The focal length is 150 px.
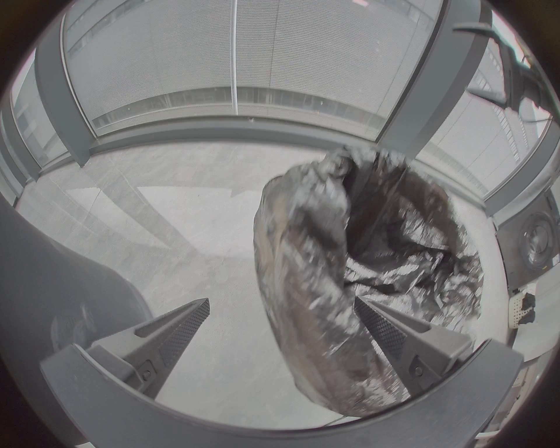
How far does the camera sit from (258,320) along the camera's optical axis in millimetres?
255

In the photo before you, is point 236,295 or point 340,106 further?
point 340,106

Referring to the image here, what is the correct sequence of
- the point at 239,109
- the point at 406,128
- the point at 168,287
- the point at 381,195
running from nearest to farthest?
the point at 381,195
the point at 168,287
the point at 406,128
the point at 239,109

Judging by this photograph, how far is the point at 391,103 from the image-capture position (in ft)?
1.19

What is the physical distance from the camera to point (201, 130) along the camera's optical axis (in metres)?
0.42

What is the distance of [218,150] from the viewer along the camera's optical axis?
41.8 cm

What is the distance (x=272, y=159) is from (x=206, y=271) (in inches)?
13.66

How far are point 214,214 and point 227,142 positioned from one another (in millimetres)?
266

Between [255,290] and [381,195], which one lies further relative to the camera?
[255,290]

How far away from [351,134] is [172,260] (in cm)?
67.9

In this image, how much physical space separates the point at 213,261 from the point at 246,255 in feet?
0.23

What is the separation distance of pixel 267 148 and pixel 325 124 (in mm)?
244

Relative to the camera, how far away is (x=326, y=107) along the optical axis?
0.43m

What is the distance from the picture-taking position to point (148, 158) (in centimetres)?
37.9

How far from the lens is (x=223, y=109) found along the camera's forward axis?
432 millimetres

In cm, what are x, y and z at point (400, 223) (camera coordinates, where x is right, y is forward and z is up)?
(15.9, 16.7, 0.2)

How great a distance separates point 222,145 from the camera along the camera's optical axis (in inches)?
16.95

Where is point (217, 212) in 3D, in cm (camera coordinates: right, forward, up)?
(-14.4, 33.4, 2.8)

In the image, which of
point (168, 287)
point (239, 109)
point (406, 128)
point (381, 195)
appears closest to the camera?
point (381, 195)

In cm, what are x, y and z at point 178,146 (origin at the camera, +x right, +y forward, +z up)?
(-34.0, 41.1, 26.2)

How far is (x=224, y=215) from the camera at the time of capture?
1.092ft

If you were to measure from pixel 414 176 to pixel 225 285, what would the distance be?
34.1 centimetres

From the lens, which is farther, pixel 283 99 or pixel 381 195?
pixel 283 99
